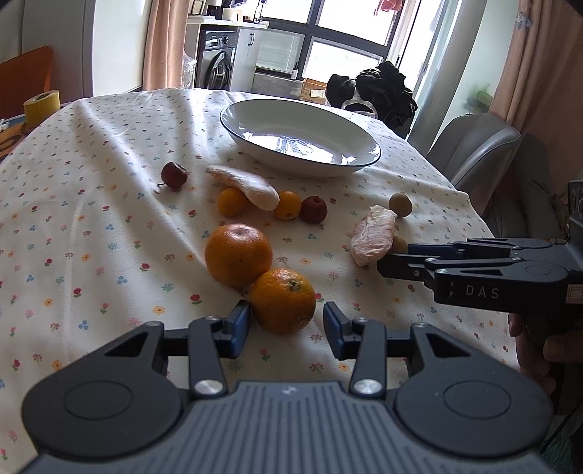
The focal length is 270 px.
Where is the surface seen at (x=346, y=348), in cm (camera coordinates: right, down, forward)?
(2.3, 4.1, 9.8)

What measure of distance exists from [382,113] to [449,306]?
45.83 inches

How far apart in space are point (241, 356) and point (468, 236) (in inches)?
12.53

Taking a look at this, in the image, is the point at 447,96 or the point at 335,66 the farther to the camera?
the point at 335,66

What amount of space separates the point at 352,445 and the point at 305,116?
420mm

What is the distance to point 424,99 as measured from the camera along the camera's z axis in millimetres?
1139

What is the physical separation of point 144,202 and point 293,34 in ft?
9.53

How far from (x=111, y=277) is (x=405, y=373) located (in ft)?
0.69

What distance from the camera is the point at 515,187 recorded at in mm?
1042

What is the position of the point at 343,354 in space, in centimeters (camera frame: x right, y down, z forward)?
(2.2, 4.4, 9.9)

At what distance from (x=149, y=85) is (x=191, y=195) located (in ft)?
3.77

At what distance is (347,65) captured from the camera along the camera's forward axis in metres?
2.35

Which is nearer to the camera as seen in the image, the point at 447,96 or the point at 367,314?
the point at 367,314

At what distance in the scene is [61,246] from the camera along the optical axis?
0.533 ft

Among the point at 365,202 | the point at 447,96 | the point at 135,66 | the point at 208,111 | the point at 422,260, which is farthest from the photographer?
the point at 447,96

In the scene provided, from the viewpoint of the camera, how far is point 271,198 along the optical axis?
202 millimetres

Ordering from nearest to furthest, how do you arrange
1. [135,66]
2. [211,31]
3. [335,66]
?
[135,66]
[211,31]
[335,66]

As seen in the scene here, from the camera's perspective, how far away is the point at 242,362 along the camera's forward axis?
0.472ft

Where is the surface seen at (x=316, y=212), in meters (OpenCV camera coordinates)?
(0.025, -0.027, 0.239)

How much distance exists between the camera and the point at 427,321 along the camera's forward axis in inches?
7.58

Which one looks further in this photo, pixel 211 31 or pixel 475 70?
pixel 211 31

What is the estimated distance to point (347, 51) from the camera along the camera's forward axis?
2236 millimetres

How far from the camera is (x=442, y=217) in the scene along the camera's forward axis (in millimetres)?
315
